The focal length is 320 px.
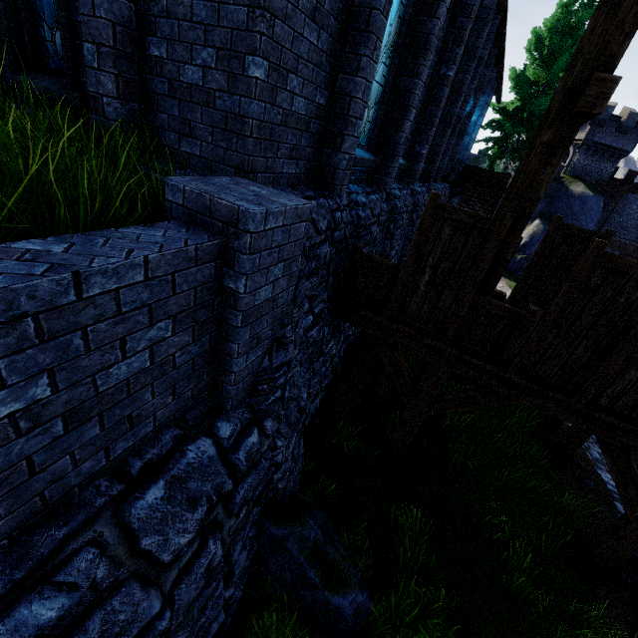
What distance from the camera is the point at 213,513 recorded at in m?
3.24

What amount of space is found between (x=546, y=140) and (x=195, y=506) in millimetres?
5724

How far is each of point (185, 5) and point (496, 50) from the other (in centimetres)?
1631

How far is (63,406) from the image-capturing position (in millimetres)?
2014

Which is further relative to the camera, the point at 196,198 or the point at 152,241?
the point at 196,198

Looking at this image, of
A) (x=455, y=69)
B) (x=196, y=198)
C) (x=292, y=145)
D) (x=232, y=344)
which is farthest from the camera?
(x=455, y=69)

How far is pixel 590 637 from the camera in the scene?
476 cm

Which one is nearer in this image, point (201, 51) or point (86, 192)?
point (86, 192)

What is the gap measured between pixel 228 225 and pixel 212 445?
2173 millimetres

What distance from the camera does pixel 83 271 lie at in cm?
178

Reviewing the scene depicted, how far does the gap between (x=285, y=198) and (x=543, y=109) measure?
81.8 feet

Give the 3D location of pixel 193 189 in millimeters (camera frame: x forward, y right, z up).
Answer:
(2674, -1049, 1082)

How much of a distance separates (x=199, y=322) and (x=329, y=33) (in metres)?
4.13

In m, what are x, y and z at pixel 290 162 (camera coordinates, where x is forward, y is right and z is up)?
(4.56, -0.41, 2.23)

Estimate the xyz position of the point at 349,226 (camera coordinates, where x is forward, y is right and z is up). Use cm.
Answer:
(595, 57, 172)

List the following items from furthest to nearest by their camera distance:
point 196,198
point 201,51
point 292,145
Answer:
1. point 292,145
2. point 201,51
3. point 196,198

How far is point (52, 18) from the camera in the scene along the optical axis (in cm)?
441

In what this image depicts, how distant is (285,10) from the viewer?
11.0 ft

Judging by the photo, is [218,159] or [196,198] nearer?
[196,198]

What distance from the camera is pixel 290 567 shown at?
14.5 feet

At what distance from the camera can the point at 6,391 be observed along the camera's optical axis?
1.69 meters

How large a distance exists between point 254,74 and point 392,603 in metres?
6.93

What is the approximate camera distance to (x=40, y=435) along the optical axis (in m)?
1.96
